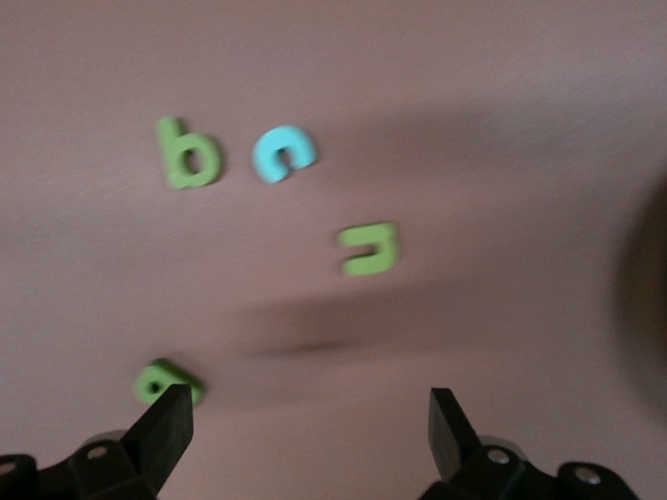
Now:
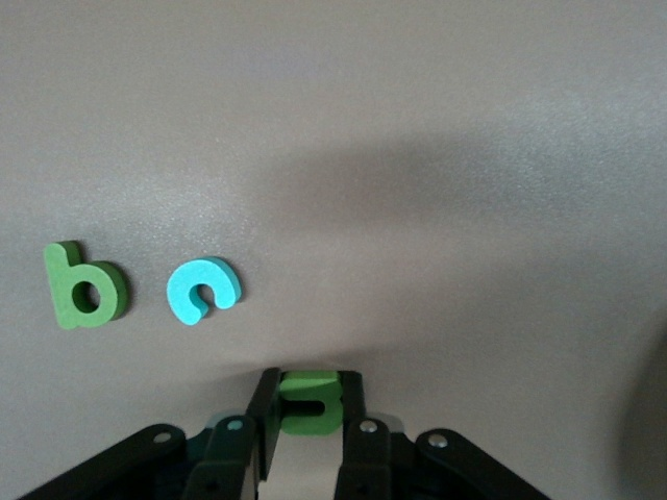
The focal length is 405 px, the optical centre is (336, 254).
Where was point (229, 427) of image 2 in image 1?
on the gripper
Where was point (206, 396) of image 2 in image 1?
[287, 243]
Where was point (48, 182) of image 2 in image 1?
[157, 69]
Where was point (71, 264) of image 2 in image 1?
[178, 135]
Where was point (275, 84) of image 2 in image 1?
out of view
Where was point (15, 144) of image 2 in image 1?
[130, 37]
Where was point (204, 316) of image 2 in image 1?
[284, 175]
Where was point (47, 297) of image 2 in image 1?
[159, 165]
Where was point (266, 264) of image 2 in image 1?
[333, 131]
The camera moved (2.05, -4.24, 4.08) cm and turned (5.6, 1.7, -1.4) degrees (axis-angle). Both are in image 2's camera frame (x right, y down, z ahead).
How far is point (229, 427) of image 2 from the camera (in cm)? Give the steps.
In image 1: it moves with the camera, so can't triangulate
Depth ≈ 12.0 cm
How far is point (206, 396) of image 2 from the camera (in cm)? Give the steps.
In image 1: (287, 243)
Lens distortion: small
Without the rotation = (287, 243) rotated by (-5.6, -1.7, 1.4) degrees = (274, 281)
Parallax in y = 281 - 396 = -115 px
Pixels from centre = 281 - 254 = 27 px
Depth = (focal length × move down - pixels from centre × move ahead) / parallax = (405 × (-4.24) - 27 × 4.08) / (-115) = (-1717.2 - 110.16) / (-115) = -1827.36 / (-115) = 15.9 cm
